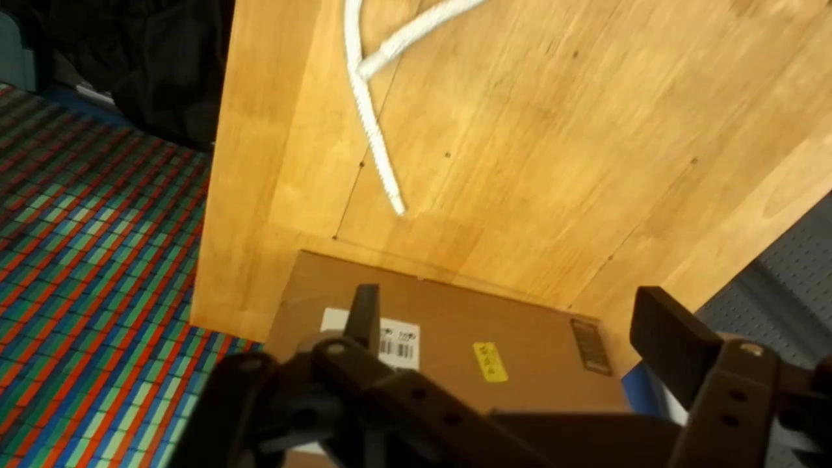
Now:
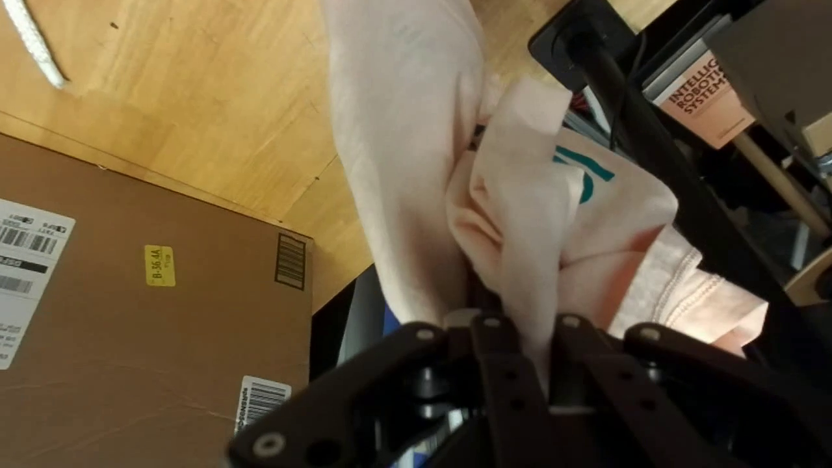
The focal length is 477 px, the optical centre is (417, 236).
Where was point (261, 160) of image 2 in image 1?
[557, 248]
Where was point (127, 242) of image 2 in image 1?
[460, 341]
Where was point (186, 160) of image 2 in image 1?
[489, 260]
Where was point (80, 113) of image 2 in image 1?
[409, 233]
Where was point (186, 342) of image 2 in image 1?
hidden
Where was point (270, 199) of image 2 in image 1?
[562, 286]
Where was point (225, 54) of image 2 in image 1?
[536, 157]
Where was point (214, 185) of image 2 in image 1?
[511, 279]
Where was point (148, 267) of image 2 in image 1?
[482, 364]
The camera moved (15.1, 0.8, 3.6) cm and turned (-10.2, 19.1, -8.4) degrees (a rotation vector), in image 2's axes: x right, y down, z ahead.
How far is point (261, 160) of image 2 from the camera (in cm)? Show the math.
Same point in image 1: (557, 248)
Lens distortion: small
Corrected for the turn = (557, 248) rotated by (10.2, -19.1, 8.4) degrees = (398, 172)
Shift in x = 398 - 261 = 137 px
Pixels from centre = 398 - 417 = -19 px
Depth = (focal length * move right - pixels from centre * move ahead) / shift = (477 * 15.1 - (-19) * 3.6) / 137 = (7202.7 - (-68.4)) / 137 = 7271.1 / 137 = 53.1 cm
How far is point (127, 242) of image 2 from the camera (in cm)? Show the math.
Same point in image 1: (460, 341)
Lens distortion: small
Corrected for the turn = (460, 341) rotated by (10.2, -19.1, 8.4) degrees = (290, 249)
Shift in x = 290 - 127 = 163 px
Pixels from centre = 290 - 417 = -127 px
Depth = (focal length * move right - pixels from centre * move ahead) / shift = (477 * 15.1 - (-127) * 3.6) / 163 = (7202.7 - (-457.2)) / 163 = 7659.9 / 163 = 47.0 cm
